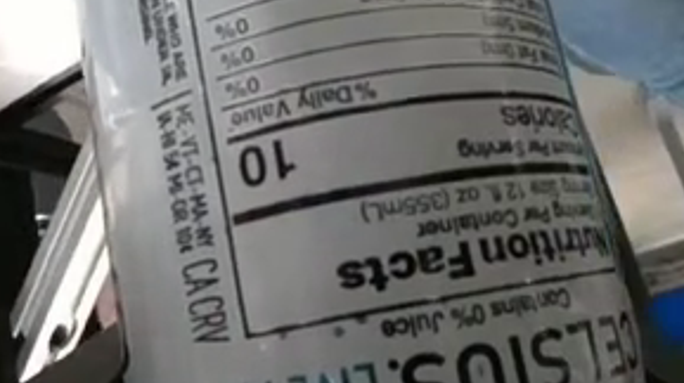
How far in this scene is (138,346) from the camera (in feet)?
0.26

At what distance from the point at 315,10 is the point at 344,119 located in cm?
1.1

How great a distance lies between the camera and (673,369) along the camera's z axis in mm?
86

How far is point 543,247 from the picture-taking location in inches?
2.95

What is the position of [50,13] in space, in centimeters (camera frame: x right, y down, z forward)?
(-9.3, -5.7, 23.9)

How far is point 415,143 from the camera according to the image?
0.07m

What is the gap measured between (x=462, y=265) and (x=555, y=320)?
1.1 cm

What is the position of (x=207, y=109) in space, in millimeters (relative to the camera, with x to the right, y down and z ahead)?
(-13, -8, 74)

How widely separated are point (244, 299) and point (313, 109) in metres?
0.02

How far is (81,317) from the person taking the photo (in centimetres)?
28.1

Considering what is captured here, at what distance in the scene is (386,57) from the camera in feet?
0.24

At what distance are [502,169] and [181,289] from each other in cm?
3.3

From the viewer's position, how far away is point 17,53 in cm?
25.4

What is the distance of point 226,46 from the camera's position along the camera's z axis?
0.244ft

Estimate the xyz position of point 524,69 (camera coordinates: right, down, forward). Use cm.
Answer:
(1.9, -1.3, 8.1)

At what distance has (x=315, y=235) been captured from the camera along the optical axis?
0.07m
